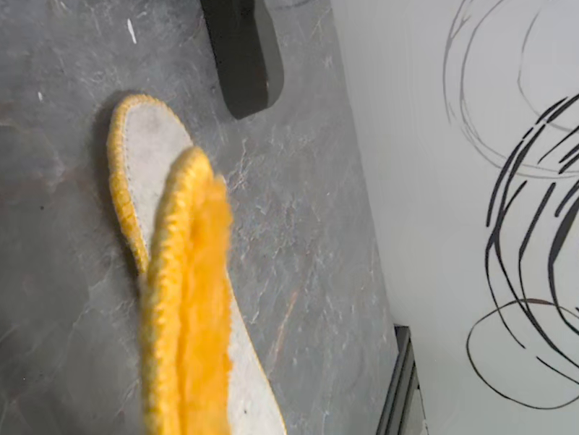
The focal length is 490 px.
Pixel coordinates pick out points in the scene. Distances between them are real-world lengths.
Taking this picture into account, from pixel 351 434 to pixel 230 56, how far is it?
27.7 centimetres

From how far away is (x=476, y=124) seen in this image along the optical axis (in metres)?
0.544

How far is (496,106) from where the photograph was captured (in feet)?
1.754

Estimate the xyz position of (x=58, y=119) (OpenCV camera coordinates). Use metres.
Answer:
(-0.076, -0.030, 0.148)

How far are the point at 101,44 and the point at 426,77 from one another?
42.8 centimetres

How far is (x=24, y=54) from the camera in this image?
13.8 centimetres

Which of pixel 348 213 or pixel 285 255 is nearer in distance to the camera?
pixel 285 255

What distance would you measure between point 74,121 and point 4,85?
0.027 metres

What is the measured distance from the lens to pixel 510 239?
22.13 inches

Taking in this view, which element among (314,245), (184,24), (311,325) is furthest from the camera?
(314,245)

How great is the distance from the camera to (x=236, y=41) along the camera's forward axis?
25.3cm

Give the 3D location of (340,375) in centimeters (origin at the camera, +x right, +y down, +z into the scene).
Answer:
(3.4, 11.2, 37.6)

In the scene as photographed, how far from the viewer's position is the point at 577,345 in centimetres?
57.2

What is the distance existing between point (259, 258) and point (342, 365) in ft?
0.488

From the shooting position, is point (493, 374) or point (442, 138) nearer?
point (442, 138)

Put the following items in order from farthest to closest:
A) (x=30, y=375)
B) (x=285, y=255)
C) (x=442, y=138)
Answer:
1. (x=442, y=138)
2. (x=285, y=255)
3. (x=30, y=375)

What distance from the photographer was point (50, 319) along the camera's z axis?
132mm

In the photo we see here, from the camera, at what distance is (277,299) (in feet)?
0.944

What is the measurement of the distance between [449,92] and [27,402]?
505mm

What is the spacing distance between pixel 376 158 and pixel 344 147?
0.387ft

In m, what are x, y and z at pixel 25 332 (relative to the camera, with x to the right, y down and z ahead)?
(-0.074, 0.030, 0.123)

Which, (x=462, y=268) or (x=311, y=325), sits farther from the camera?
(x=462, y=268)

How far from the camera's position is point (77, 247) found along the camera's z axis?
147 mm
